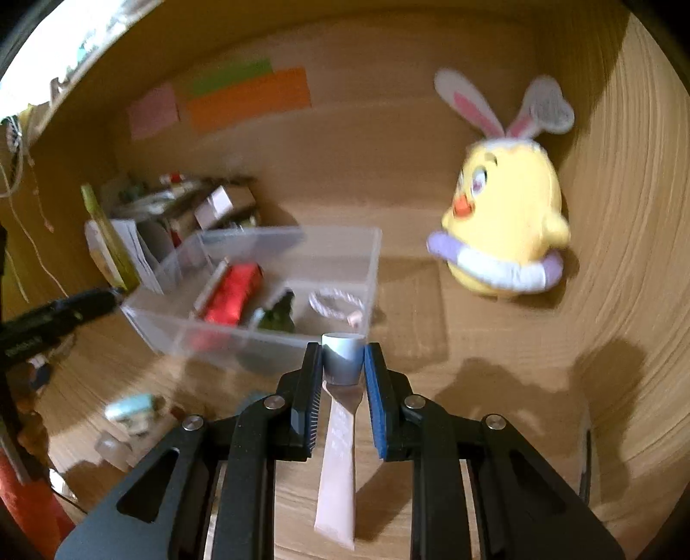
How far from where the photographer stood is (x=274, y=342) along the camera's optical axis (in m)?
0.18

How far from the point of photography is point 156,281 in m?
0.26

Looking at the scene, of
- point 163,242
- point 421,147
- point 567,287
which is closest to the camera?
point 567,287

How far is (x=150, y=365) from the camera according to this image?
25.1 centimetres

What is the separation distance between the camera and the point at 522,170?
0.614 ft

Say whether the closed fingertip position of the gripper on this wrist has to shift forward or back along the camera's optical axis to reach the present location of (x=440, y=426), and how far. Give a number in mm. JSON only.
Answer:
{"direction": "back", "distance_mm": 67}

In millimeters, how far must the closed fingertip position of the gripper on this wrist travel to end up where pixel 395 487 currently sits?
115

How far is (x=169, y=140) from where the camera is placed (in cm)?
35.6

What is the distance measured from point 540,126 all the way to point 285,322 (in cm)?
33.6

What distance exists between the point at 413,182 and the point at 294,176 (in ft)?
0.58

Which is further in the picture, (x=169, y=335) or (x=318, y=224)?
(x=318, y=224)

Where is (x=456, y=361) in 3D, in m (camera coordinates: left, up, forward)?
(-0.108, -0.071, 0.224)

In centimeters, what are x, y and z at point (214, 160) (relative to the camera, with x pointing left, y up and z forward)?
(21.1, 21.1, 37.4)

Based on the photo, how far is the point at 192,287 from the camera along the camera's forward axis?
12.82 inches

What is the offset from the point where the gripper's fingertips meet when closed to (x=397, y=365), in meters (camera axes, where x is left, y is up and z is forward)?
(-0.051, -0.037, 0.102)

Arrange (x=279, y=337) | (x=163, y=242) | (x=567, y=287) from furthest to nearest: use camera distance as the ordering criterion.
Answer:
(x=163, y=242) > (x=567, y=287) > (x=279, y=337)

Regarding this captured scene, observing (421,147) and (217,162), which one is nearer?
(421,147)

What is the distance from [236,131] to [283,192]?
5.08 inches

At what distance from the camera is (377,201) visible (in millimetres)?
377

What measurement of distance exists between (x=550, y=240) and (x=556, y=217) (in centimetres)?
2.0

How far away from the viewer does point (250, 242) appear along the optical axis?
0.32 meters

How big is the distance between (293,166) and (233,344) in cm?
28.1

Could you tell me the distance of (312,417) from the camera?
0.241ft

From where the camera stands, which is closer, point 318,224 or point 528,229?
point 528,229

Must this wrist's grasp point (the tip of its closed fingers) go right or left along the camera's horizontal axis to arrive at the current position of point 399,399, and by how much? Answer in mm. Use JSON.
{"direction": "right", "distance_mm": 18}

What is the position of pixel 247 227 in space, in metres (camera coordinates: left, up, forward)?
(0.137, 0.086, 0.370)

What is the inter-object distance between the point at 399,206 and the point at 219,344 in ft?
1.00
